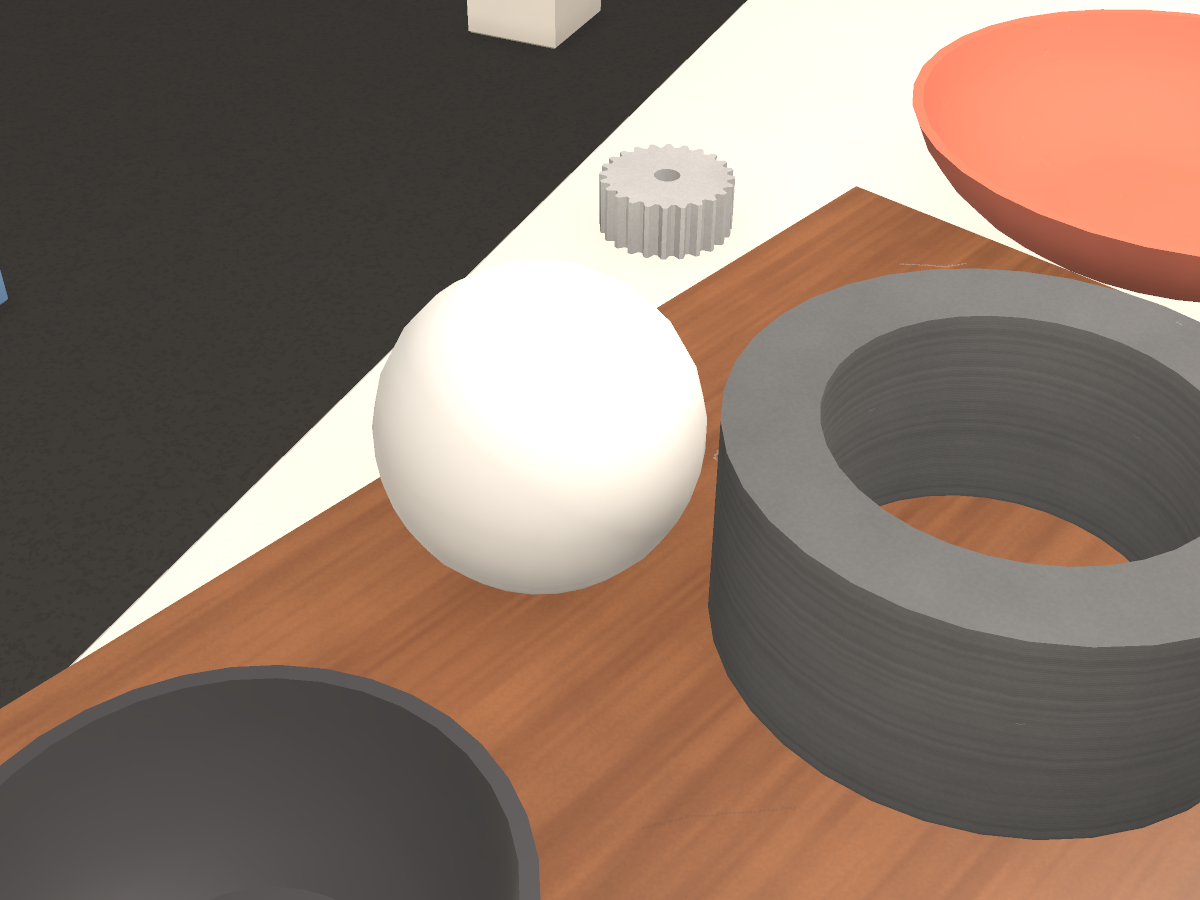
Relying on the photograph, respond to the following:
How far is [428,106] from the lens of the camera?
2525mm

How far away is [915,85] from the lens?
1.412 feet

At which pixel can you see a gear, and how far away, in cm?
[666,201], 41.5 cm

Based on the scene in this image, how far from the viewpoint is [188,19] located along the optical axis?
2806mm

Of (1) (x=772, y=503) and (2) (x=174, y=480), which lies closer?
(1) (x=772, y=503)

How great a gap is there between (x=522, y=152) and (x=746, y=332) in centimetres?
205.8

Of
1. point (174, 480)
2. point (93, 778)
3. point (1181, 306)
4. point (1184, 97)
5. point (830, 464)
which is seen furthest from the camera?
point (174, 480)

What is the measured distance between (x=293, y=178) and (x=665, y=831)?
2168mm

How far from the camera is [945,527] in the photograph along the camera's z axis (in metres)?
0.333

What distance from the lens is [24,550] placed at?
1657 mm

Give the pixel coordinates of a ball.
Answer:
(539, 426)

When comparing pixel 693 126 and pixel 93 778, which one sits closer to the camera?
pixel 93 778

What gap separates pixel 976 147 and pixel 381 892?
0.964 ft

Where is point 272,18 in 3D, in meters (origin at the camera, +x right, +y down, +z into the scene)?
(-0.606, -0.798, 2.812)

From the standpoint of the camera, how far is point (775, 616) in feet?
0.887

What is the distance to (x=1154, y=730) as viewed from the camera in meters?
0.252

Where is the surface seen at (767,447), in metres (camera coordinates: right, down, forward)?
(0.031, 0.000, 0.277)

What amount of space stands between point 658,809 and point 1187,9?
0.425 meters

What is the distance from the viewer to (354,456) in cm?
35.2
